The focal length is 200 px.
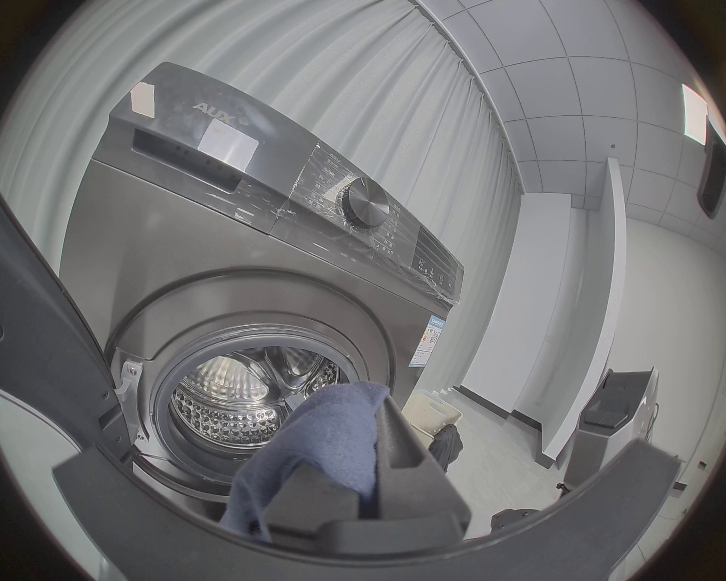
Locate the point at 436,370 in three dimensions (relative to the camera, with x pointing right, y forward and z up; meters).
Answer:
(0.676, 1.658, -0.739)

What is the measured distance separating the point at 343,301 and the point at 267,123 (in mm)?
222

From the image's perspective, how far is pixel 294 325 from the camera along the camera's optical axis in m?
0.228

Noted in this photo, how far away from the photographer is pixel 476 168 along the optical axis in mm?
1277

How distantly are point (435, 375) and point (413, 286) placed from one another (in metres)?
1.704

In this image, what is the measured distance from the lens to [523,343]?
1756 mm

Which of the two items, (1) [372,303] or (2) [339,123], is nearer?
(1) [372,303]

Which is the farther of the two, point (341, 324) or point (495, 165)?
point (495, 165)

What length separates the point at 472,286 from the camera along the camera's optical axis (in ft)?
5.260

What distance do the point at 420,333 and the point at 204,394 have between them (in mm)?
535

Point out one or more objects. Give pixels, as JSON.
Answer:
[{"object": "blue cloth", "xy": [333, 438]}]

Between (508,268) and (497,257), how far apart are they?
0.449m

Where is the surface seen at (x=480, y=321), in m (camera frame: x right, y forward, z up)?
(1.265, 1.906, -0.343)

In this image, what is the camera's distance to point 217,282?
0.553 feet

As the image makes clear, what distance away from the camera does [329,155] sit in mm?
193

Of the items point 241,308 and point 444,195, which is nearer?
point 241,308

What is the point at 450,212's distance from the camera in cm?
118.8

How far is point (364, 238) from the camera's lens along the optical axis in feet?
0.758
